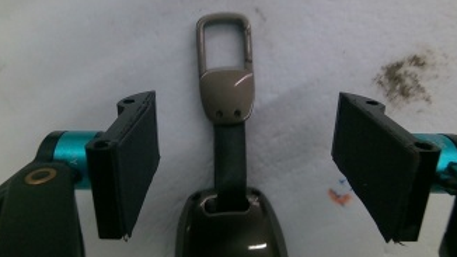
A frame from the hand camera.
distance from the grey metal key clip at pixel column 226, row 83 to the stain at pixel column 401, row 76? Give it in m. ~0.073 m
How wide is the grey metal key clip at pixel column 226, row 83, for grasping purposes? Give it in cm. Somewhere near 2.0 cm.
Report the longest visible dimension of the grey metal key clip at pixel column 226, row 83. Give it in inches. About 1.7 in.
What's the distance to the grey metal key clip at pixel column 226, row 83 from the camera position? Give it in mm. The grey metal key clip at pixel column 226, row 83 sits about 116 mm away.
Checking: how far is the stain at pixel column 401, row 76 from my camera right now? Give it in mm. 124 mm or so.
